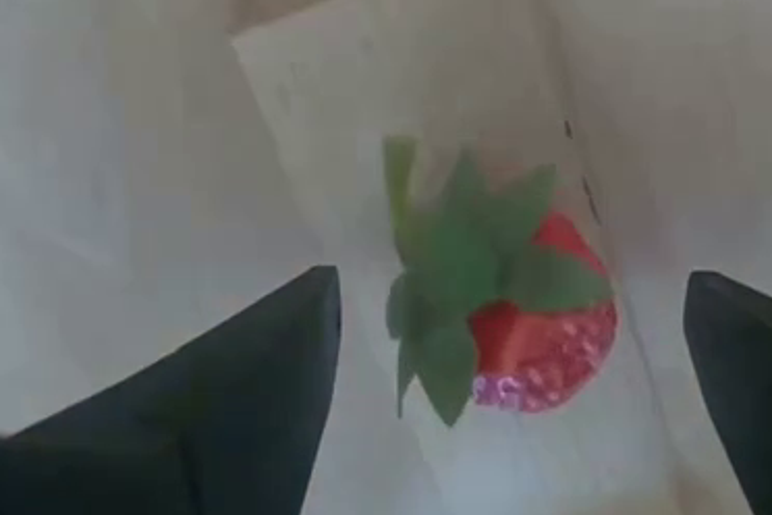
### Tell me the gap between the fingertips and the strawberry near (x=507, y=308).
1.8 centimetres.

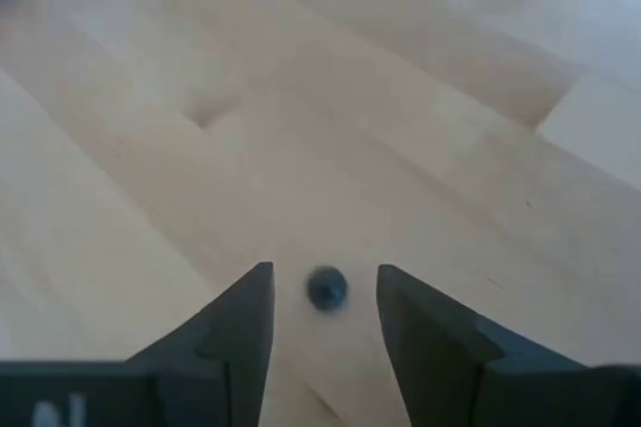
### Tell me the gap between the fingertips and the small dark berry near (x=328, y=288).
4.2 centimetres.

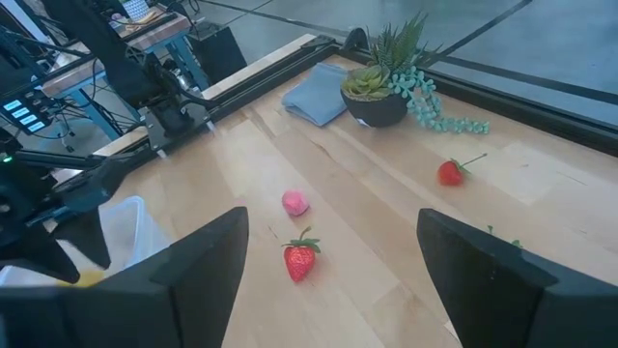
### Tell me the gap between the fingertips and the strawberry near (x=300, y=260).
21.8 centimetres.

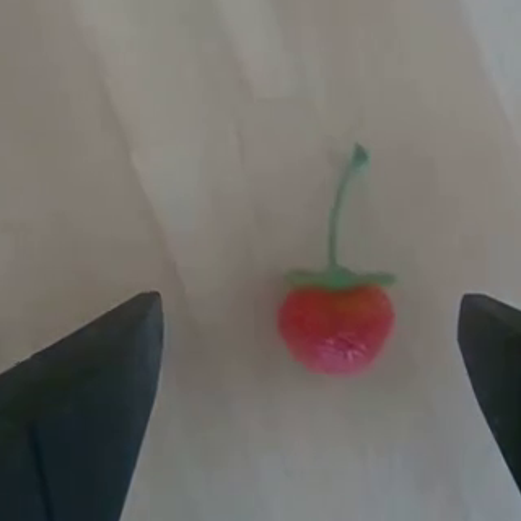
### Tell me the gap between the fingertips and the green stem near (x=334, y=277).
2.7 centimetres.

